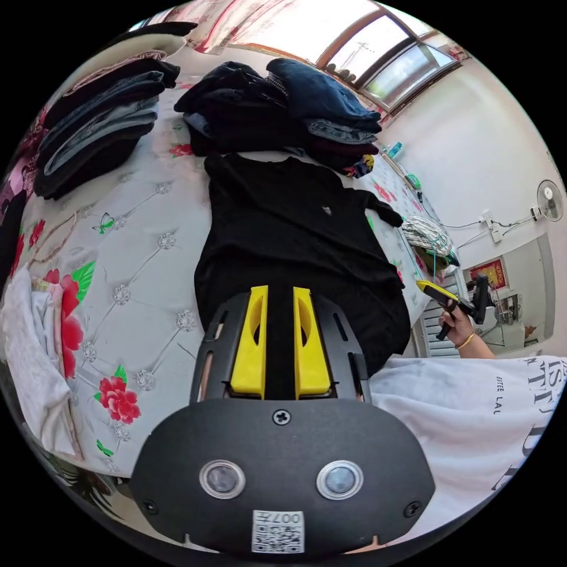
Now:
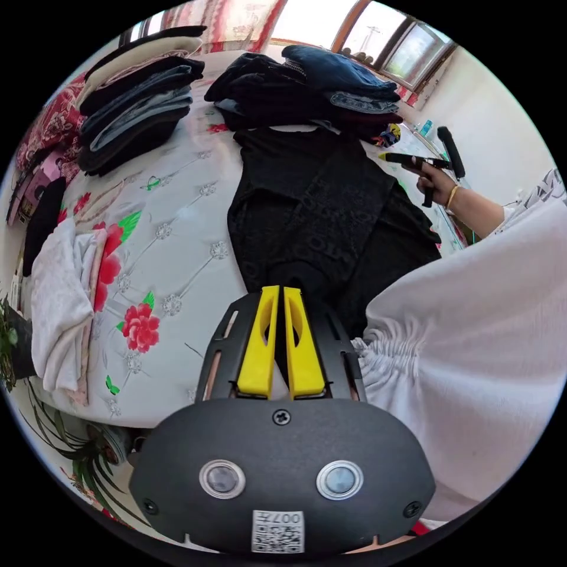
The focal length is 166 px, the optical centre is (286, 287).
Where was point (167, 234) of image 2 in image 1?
[126, 299]
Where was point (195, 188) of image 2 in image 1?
[153, 237]
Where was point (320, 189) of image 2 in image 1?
[289, 240]
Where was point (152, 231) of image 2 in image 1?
[109, 293]
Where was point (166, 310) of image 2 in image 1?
[141, 385]
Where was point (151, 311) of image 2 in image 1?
[126, 385]
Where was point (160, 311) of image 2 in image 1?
[135, 386]
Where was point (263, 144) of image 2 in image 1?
[230, 180]
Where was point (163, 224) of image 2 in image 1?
[120, 286]
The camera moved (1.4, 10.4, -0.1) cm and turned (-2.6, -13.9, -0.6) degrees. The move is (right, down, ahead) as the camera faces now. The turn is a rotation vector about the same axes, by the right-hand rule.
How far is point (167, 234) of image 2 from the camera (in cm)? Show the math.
Match in image 1: (126, 299)
Lens distortion: too large to triangulate
Depth: about 25.2 cm
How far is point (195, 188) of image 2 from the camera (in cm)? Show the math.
Match in image 1: (153, 237)
Lens distortion: too large to triangulate
Depth: about 28.5 cm
